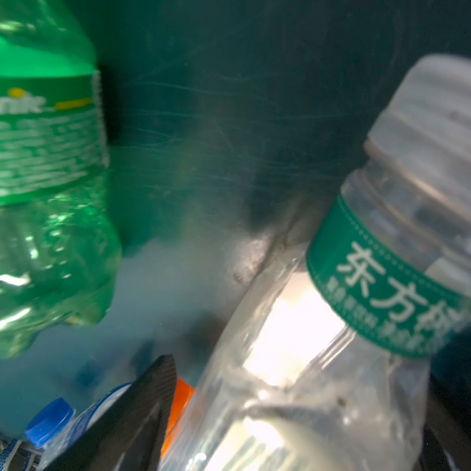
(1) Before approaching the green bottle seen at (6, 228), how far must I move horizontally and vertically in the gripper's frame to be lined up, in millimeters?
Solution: left 78; up 50
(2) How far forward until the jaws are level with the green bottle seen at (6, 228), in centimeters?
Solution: 0.7
